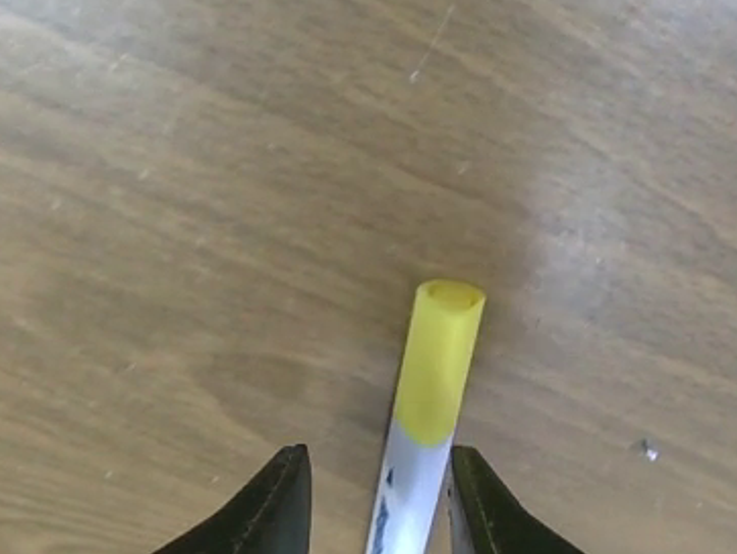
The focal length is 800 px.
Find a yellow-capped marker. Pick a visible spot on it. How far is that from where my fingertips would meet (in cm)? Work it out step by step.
Where the fingertips would meet: pixel (377, 464), depth ~ 14.9 cm
Yellow-capped marker: pixel (448, 308), depth ~ 14.1 cm
Ahead = object depth - fingertip depth = 14.1 - 14.9 = -0.8 cm
Right of the fingertips ~ 1.3 cm
Down from the fingertips ~ -2.8 cm
Straight-line distance = sqrt(ahead**2 + right**2 + down**2) = sqrt((-0.8)**2 + 1.3**2 + (-2.8)**2) = 3.2 cm
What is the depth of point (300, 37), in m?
0.123
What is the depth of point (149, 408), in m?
0.165
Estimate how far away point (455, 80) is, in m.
0.126
